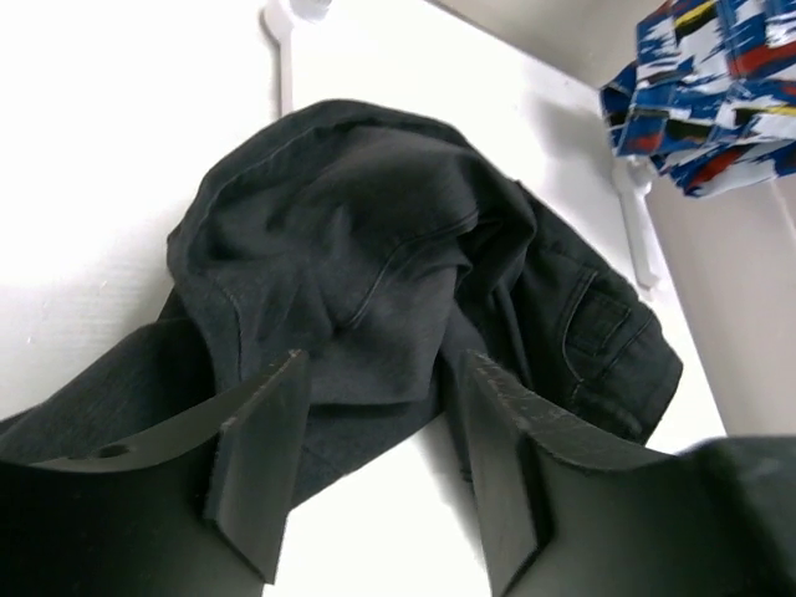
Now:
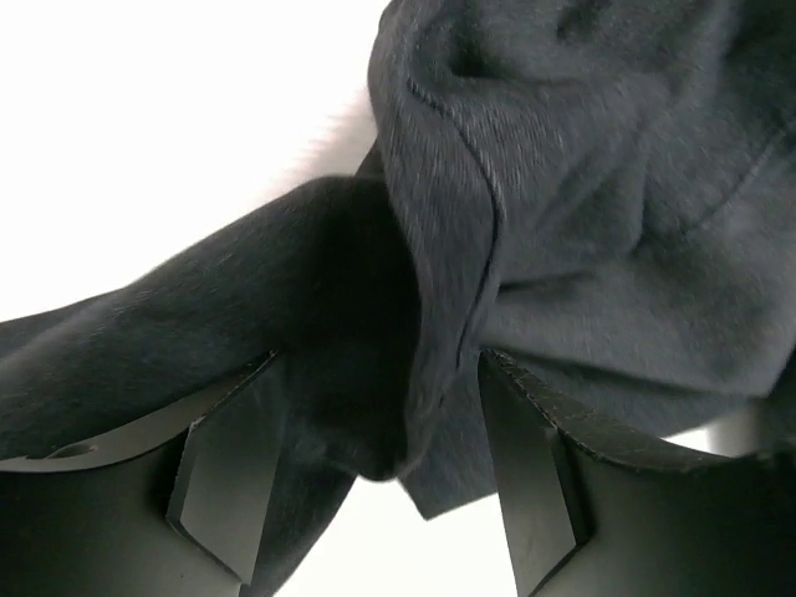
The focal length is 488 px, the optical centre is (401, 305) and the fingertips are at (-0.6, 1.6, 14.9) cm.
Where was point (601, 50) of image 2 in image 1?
[290, 235]
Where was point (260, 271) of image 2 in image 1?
[126, 383]
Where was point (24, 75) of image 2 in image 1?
out of view
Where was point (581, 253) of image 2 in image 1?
[304, 340]
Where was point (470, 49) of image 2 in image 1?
[220, 244]
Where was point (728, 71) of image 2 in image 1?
[352, 239]
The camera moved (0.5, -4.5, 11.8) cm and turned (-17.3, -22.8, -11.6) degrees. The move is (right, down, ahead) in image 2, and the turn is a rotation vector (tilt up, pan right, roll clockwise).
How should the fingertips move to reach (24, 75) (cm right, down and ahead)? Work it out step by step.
Match in image 1: out of view, so can't triangulate
Estimated depth ~ 15.9 cm
Right of the camera ~ -12.4 cm
Down from the camera ~ -7.6 cm
From the fingertips = (right, down, depth) - fingertips = (-12.4, -7.6, 15.9) - (-0.6, 1.6, 14.9) = (-11.8, -9.2, 1.0) cm
Would closing now pinch that exact spot? no
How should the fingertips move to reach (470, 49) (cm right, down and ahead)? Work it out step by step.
Match in image 1: (220, 244)
Lens distortion: small, but the shift is too small to rely on once the turn is undone
Estimated depth ~ 14.9 cm
Right of the camera = (x - centre x) * depth / focal length = (470 - 401) * 14.9 / 488 = 2.1 cm
Down from the camera = (y - centre y) * depth / focal length = (49 - 305) * 14.9 / 488 = -7.8 cm
From the fingertips = (right, down, depth) - fingertips = (2.1, -7.8, 14.9) - (-0.6, 1.6, 14.9) = (2.7, -9.4, 0.0) cm
Would closing now pinch that exact spot? no
